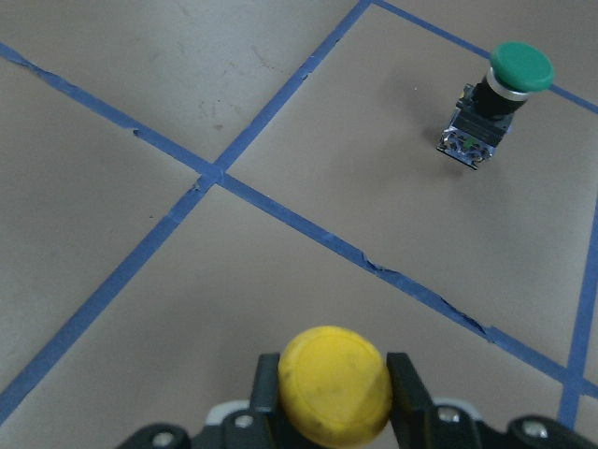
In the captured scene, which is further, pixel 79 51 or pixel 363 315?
pixel 79 51

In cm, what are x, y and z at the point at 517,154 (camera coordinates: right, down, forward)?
(15.9, -5.1, 32.0)

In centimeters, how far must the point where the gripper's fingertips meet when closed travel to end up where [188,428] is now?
8.4

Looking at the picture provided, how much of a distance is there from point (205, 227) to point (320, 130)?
0.109 meters

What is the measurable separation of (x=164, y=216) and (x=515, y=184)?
0.236 m

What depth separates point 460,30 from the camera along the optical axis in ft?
1.271

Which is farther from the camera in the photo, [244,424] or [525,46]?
[525,46]

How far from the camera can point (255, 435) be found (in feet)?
0.351

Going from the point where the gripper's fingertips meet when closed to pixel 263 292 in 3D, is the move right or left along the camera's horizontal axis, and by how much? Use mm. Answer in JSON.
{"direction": "left", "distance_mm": 33}

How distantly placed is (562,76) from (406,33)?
5.60 inches

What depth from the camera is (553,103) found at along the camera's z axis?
356mm

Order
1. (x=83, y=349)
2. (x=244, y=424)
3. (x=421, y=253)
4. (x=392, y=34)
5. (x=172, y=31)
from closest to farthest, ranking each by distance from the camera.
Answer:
(x=244, y=424), (x=83, y=349), (x=421, y=253), (x=172, y=31), (x=392, y=34)

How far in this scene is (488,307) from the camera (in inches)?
10.03

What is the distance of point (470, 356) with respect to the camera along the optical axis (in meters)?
0.238

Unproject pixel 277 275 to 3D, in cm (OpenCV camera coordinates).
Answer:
(-1.3, 2.9, 24.4)

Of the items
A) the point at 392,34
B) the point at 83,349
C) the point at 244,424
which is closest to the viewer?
the point at 244,424

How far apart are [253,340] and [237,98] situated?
17.1cm

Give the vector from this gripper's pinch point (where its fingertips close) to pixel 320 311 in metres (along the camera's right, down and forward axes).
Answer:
(-0.001, -0.010, 0.078)

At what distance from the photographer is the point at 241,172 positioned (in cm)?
27.6

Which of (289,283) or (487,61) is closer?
(289,283)

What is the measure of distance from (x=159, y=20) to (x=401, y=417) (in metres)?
0.326

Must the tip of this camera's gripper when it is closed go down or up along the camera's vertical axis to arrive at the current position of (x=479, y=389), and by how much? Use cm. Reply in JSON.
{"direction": "down", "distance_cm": 3.0}

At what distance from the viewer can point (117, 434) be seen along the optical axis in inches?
7.67

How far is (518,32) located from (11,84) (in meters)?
0.416

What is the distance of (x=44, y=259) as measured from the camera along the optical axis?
229mm

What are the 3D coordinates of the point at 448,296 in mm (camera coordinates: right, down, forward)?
(86, 42, 254)

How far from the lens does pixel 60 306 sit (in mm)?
219
